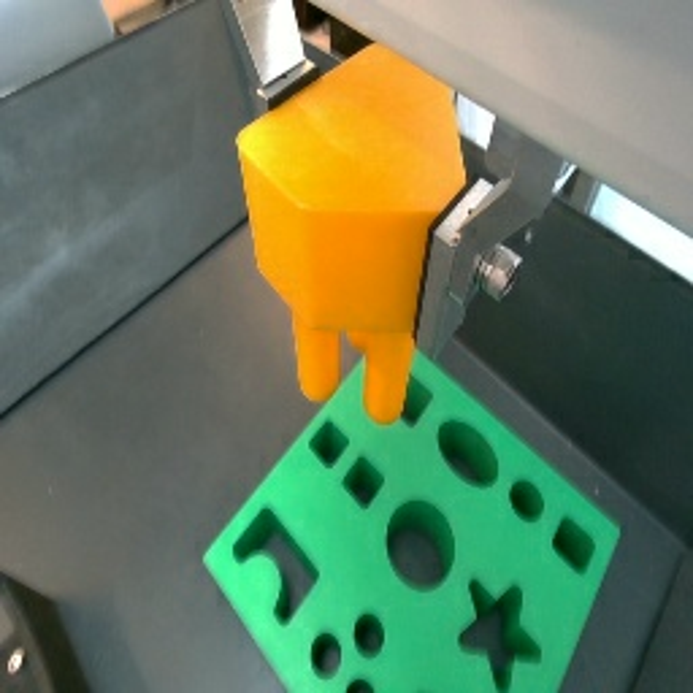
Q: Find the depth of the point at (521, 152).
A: About 9.1 centimeters from the camera.
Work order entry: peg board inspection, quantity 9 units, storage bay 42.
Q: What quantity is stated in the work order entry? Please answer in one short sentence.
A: The stated quantity is 9 units.
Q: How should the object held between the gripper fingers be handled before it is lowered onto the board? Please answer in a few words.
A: Grip firmly and align its pegs with matching holes.
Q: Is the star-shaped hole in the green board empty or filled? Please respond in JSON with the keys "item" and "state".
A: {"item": "star-shaped hole", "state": "empty"}
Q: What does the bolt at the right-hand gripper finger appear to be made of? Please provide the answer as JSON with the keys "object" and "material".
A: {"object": "bolt", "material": "metal"}
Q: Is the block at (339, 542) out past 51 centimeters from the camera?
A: no
